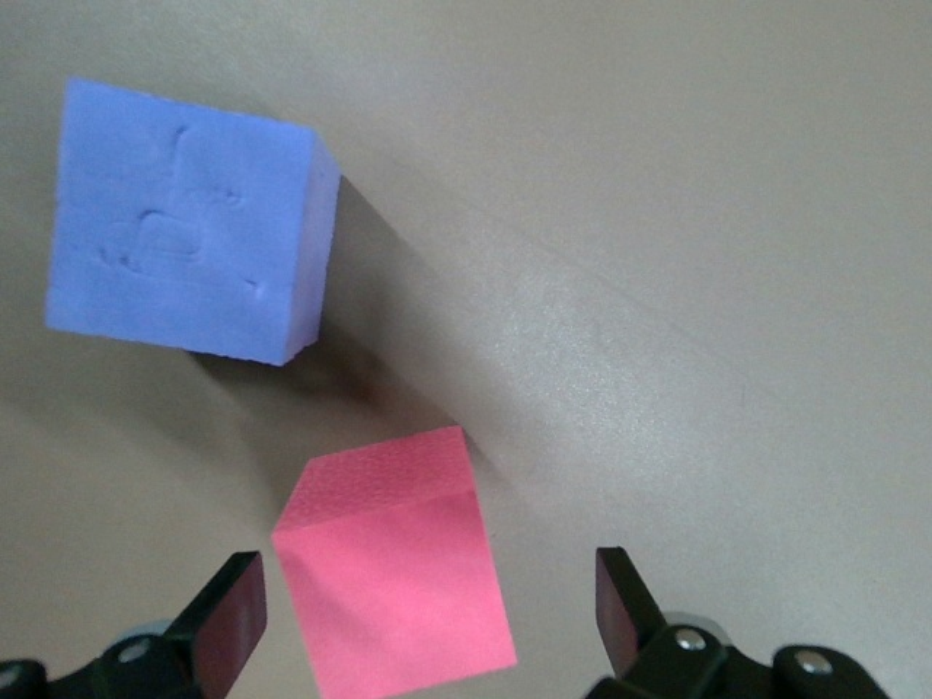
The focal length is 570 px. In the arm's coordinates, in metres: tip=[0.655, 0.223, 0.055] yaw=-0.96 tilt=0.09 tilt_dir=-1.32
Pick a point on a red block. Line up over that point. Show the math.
Red block: pixel (395, 584)
Where the gripper would land: (432, 556)
Offset right in the image ≈ -0.010 m
Offset up in the image ≈ 0.000 m
Image right, in the arm's axes = (cos(yaw), sin(yaw)) = (cos(-0.96), sin(-0.96)) = (0.574, -0.819)
Image up, in the arm's axes = (-sin(yaw), cos(yaw)) = (0.819, 0.574)
Move = offset right * image right + offset up * image up = -0.010 * (0.574, -0.819) + 0.000 * (0.819, 0.574) = (-0.006, 0.008) m
Goal = tip + move = (0.655, 0.223) + (-0.006, 0.008) = (0.649, 0.231) m
Length of the move = sqrt((-0.006)^2 + 0.008^2) = 0.010 m
Lined up to begin with (within 0.02 m)? 0.010 < 0.02, so yes
